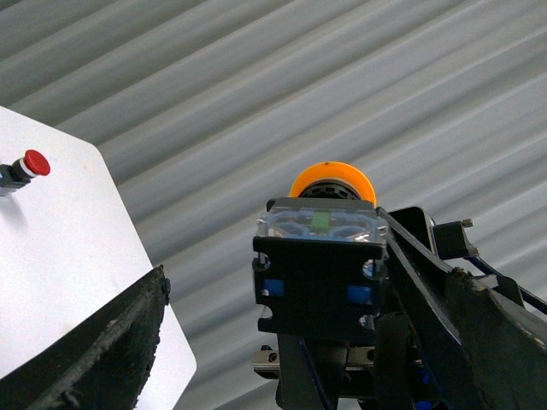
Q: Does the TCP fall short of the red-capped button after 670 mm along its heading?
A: No.
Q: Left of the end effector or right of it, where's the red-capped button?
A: The red-capped button? left.
